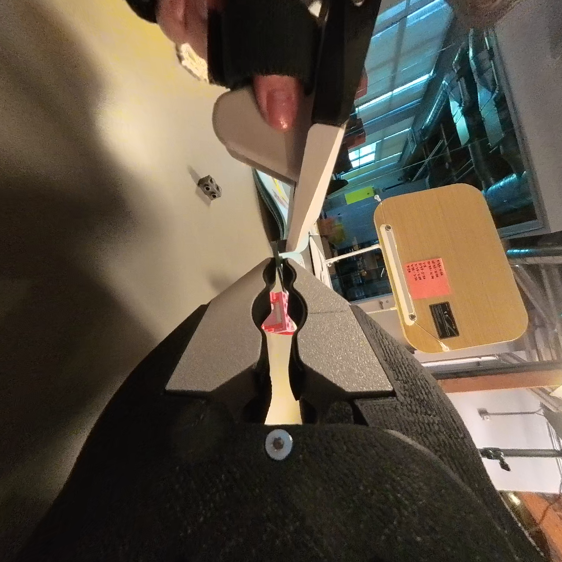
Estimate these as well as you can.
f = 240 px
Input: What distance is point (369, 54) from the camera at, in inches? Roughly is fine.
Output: About 144 in.
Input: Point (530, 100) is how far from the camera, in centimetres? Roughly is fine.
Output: About 214 cm.
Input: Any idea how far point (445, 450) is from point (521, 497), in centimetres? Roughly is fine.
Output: About 684 cm.
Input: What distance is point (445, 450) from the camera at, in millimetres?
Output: About 53 mm.
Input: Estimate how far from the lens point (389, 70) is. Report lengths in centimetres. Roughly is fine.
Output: About 412 cm.
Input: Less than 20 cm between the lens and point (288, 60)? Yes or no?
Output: Yes.
